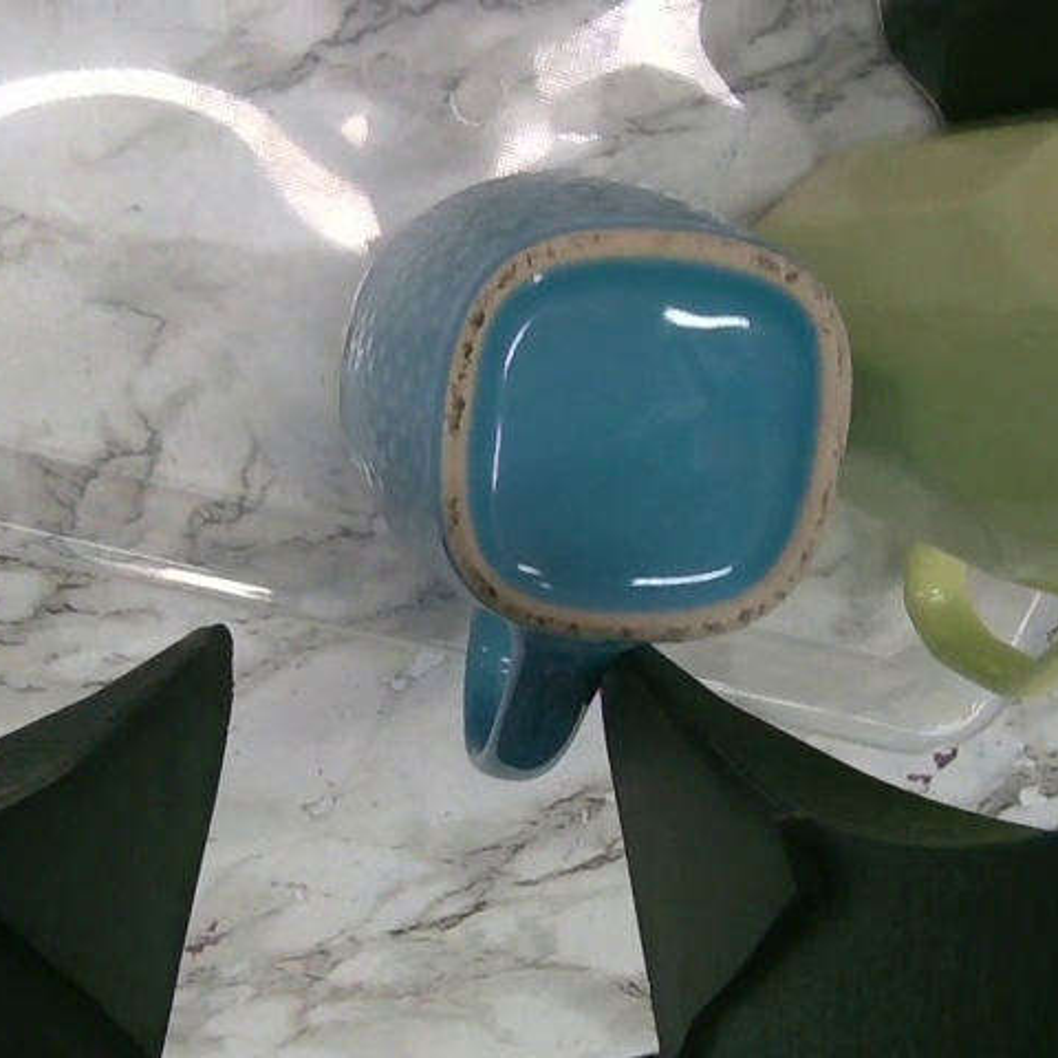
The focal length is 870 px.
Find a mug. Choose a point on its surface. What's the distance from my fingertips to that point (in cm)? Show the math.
Where the fingertips would meet: at (415, 649), depth: about 14.9 cm
Mug: at (984, 254), depth: about 12.1 cm
Ahead = object depth - fingertip depth = 12.1 - 14.9 = -2.8 cm
Right of the fingertips: about 8.2 cm
Down from the fingertips: about -5.9 cm
Total distance = sqrt(ahead^2 + right^2 + down^2) = sqrt((-2.8)^2 + 8.2^2 + (-5.9)^2) = 10.5 cm
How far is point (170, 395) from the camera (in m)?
0.204
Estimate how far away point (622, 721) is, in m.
0.129
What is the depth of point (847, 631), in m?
0.232
